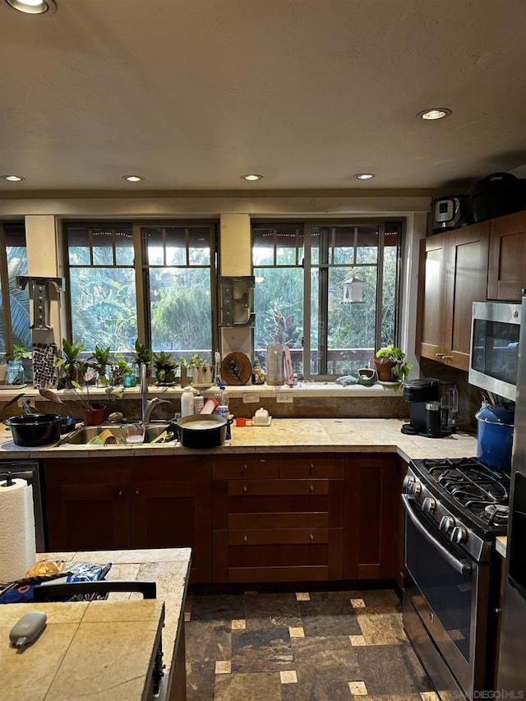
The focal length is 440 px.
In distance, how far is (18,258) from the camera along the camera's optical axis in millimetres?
3289

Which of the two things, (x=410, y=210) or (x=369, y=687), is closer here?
(x=369, y=687)

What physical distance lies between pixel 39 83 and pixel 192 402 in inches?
73.1

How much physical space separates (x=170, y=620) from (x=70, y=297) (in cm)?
274

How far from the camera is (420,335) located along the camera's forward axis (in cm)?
311

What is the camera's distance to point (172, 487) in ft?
8.46

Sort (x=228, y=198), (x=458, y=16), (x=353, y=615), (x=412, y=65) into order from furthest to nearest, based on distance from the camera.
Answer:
(x=228, y=198) > (x=353, y=615) > (x=412, y=65) > (x=458, y=16)

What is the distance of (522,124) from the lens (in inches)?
75.3

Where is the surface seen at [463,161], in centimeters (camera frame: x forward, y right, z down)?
(243, 110, -104)

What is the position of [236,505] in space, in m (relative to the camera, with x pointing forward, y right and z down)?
(2.59, -0.16, 0.91)

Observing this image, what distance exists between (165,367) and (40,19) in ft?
7.30

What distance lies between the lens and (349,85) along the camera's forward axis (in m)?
1.56

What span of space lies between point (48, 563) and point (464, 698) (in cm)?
160

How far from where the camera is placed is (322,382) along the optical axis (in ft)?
11.0

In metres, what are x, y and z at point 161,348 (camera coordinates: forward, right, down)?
(3.39, -0.78, -0.01)

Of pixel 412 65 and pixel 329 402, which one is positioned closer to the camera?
pixel 412 65

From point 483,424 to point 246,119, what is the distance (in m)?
1.76

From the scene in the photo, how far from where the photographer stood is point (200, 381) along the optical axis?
3.17 metres

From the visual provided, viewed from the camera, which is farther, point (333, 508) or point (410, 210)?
point (410, 210)

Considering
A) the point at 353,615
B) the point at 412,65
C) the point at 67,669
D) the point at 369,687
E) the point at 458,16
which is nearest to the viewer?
the point at 67,669

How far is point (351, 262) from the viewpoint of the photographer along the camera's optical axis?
10.9ft

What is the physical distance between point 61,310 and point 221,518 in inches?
73.4

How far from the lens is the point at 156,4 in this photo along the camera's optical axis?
3.75 ft
